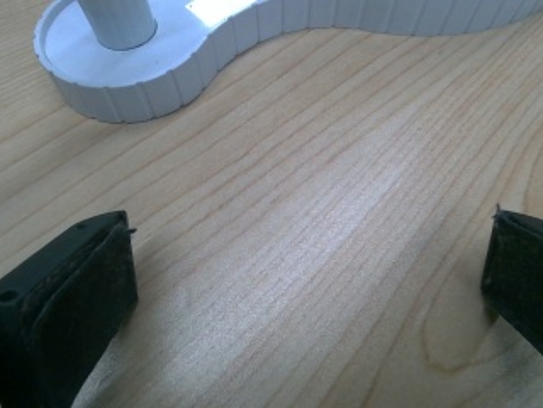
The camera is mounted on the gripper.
Query: Point to the white stand.
Result: [165, 72]
Query: How far away from the viewer does the point at [492, 155] sit? Report lengths in mm. Number only.
Result: 116
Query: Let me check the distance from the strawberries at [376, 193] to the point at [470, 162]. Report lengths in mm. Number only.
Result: Not found
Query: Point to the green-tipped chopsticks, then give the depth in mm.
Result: Not in frame
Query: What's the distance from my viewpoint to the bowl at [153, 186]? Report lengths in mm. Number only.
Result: Not found
Query: Work out how far the point at [291, 216] is from the camera's viewpoint. Report lengths in mm. Number only.
Result: 105
